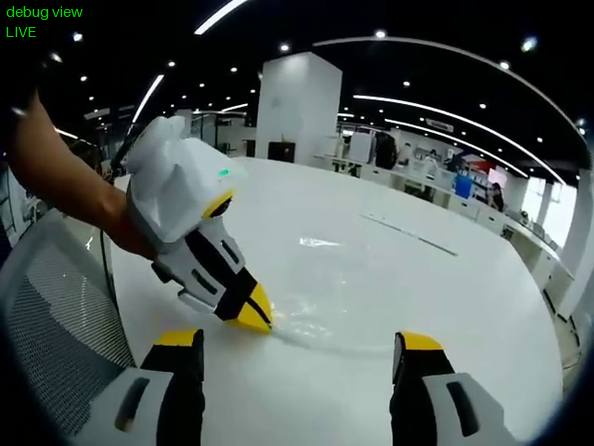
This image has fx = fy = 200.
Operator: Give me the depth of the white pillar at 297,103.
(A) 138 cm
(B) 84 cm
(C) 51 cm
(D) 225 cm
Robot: D
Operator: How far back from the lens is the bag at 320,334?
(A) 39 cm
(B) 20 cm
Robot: B
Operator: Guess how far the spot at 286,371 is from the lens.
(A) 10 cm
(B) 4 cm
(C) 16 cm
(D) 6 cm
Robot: C
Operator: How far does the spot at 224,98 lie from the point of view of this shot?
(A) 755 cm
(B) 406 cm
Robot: B
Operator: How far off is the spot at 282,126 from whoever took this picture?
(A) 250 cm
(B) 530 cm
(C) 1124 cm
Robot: A
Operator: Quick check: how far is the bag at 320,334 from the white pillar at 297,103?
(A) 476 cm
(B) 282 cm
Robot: B
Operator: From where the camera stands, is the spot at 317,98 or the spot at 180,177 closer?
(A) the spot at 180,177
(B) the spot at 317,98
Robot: A
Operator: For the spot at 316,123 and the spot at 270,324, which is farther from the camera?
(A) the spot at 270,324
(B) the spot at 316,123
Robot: B
